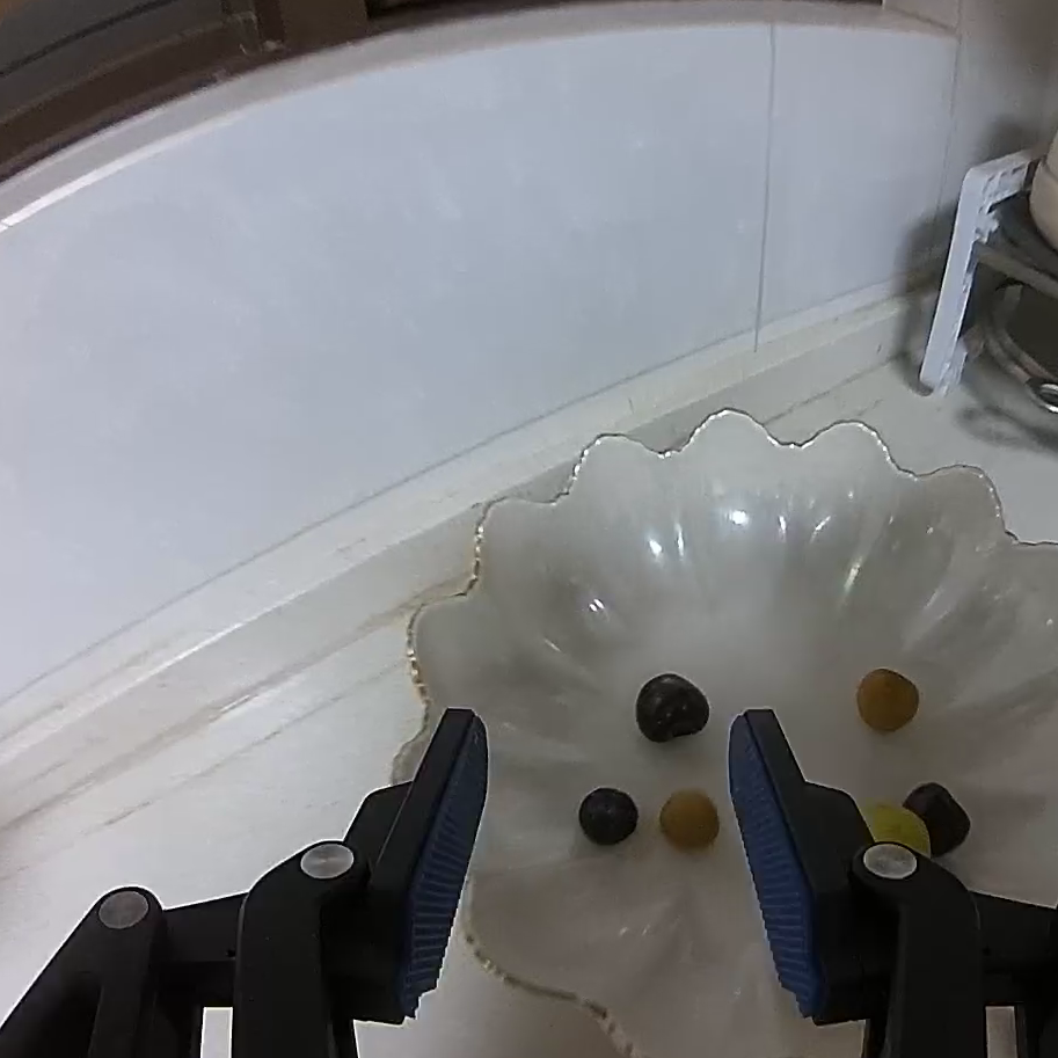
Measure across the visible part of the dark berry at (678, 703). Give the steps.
True size: about 2.8 cm
Opposite edges: (636, 715), (705, 697)
Size in pixels = sqrt((705 - 636)^2 + (715 - 697)^2) = 71 px
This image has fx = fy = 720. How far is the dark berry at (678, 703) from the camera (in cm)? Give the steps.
Depth = focal length * true size / size in pixels = 720 * 2.8 / 71 = 28.4 cm
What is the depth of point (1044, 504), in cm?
38.6
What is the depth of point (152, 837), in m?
0.265
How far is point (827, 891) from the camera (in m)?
0.074
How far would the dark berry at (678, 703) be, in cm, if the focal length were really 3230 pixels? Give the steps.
Depth = focal length * true size / size in pixels = 3230 * 2.8 / 71 = 127.4 cm
